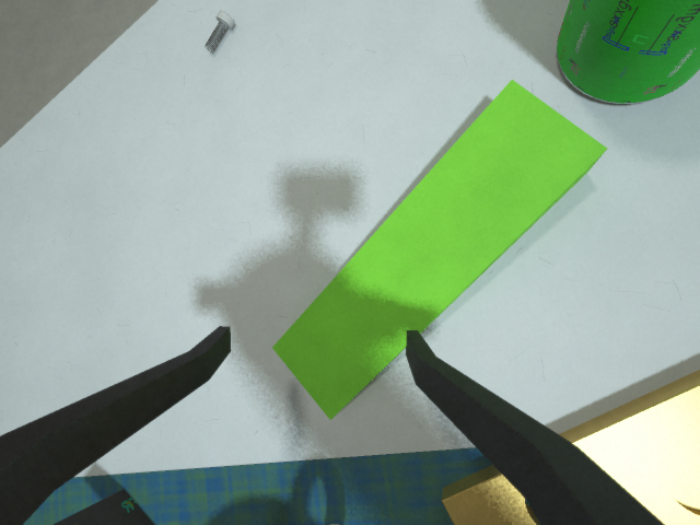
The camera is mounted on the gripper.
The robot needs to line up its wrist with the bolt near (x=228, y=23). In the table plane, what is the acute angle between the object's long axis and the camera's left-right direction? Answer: 56 degrees
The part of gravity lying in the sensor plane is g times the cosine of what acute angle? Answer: 72 degrees
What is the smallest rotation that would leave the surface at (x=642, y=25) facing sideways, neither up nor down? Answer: 0 degrees
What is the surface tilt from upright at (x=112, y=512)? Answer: 0 degrees
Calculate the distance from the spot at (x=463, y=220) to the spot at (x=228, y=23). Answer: 0.20 m
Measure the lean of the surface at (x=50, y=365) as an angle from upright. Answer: 90 degrees
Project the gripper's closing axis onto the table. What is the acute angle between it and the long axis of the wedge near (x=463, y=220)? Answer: 45 degrees
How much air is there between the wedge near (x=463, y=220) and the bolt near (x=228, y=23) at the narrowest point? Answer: 0.17 m
